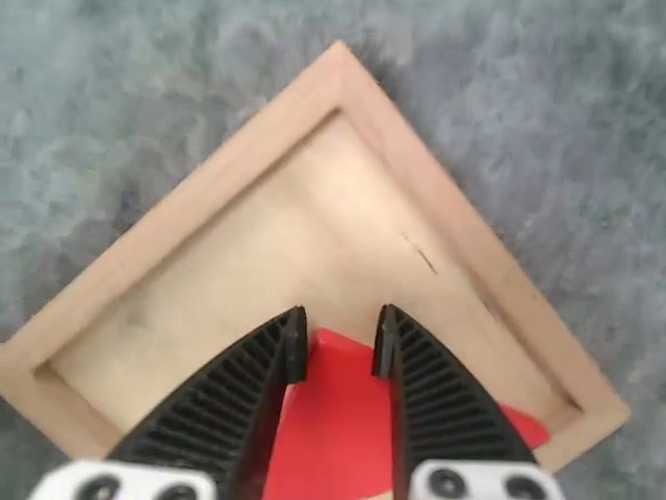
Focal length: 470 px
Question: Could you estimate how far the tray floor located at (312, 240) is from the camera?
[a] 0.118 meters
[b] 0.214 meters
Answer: [a]

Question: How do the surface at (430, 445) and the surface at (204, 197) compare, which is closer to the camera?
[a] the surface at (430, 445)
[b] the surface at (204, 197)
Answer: [a]

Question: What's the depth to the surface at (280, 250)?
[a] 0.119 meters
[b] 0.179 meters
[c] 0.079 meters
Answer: [a]

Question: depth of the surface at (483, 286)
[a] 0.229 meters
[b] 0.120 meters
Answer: [b]

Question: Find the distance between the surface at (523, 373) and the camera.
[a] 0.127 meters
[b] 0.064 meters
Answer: [a]

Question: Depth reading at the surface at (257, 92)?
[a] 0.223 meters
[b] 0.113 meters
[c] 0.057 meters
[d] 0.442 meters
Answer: [b]

